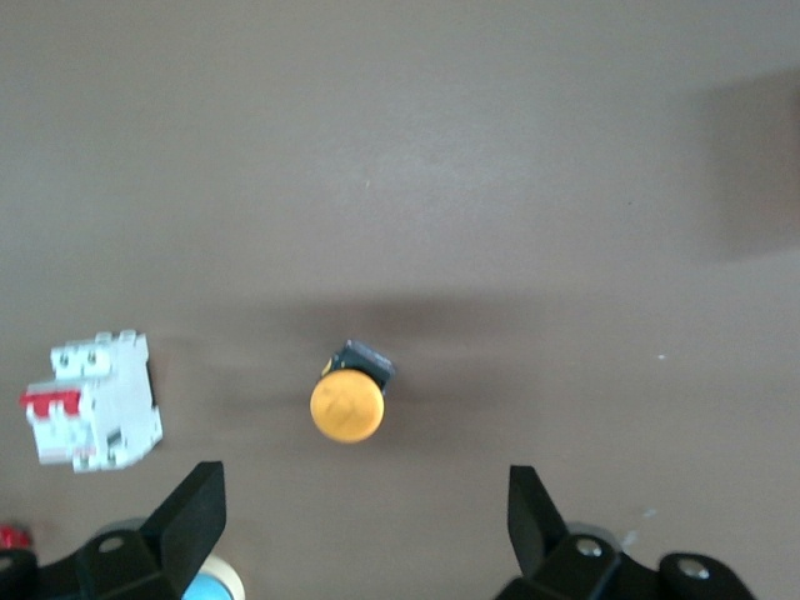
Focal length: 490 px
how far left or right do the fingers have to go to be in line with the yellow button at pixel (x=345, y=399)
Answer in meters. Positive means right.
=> -0.019
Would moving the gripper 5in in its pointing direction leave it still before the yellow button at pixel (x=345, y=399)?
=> no
